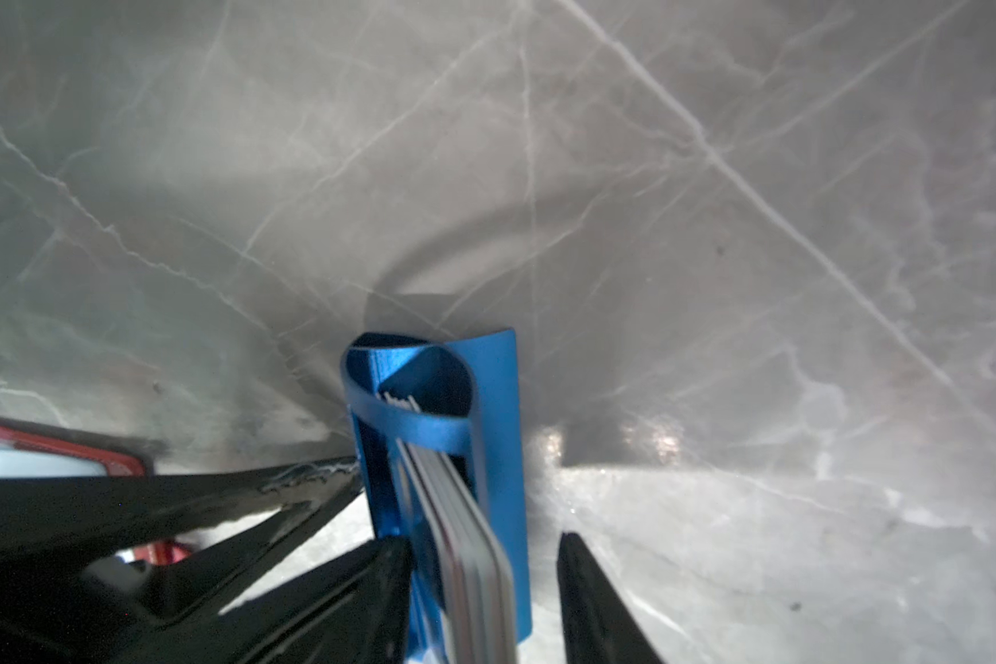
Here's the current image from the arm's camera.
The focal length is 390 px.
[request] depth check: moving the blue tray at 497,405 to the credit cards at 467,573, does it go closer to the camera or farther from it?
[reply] closer
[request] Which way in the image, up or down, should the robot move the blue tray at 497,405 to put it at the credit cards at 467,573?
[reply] down
